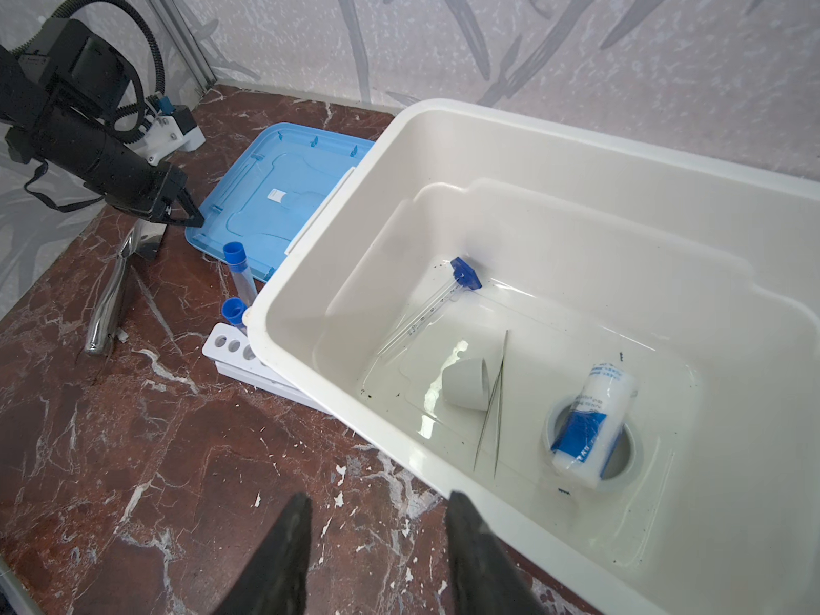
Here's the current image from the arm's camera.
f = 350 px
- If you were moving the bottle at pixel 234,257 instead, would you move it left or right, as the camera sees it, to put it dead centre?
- right
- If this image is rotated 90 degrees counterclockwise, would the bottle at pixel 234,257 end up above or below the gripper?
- below
